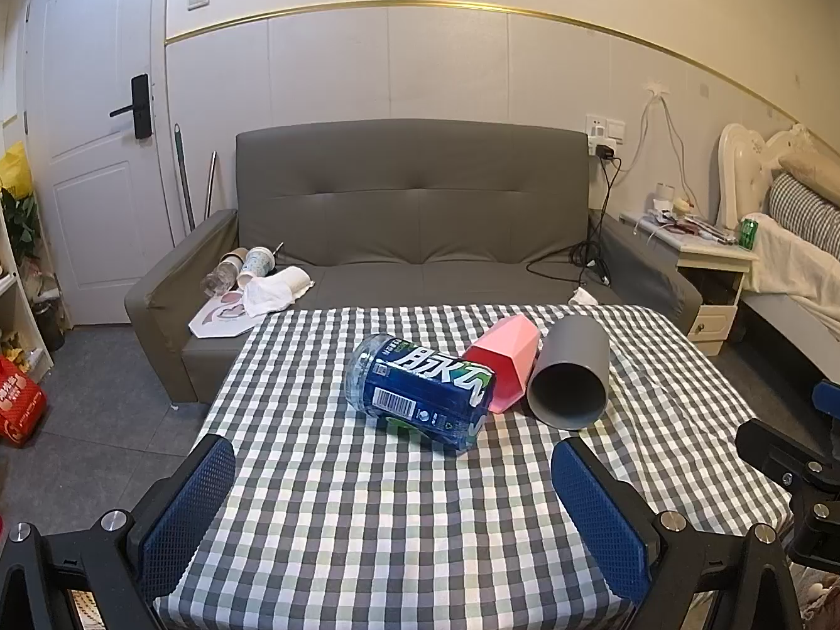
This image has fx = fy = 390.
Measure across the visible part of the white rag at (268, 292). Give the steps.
Physical span ≈ 19.1 cm
Endpoints: (243, 301), (311, 280)
Span in pixels = sqrt((311 - 243)^2 + (301 - 280)^2) = 71 px
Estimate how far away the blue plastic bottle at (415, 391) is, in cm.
30.1
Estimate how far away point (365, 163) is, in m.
1.103
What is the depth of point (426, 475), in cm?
27.7
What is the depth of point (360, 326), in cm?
46.6
